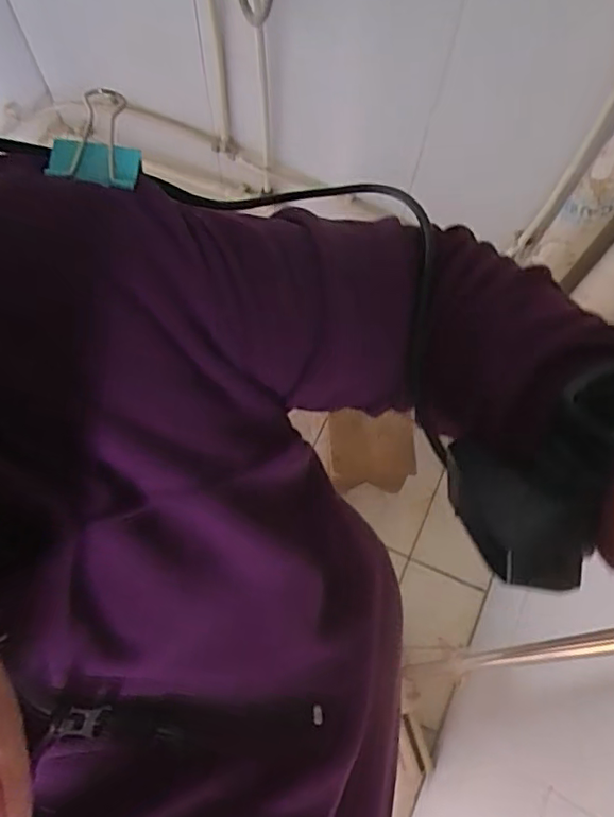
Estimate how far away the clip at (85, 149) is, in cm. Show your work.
Edges: (96, 88), (96, 184)
Actual span ≈ 3.6 cm
Span in the image = 184 - 88 = 96 px
Focal length ≈ 620 px
Distance from the camera = focal length · actual span / span in the image = 620 · 3.6 / 96 = 23.2 cm
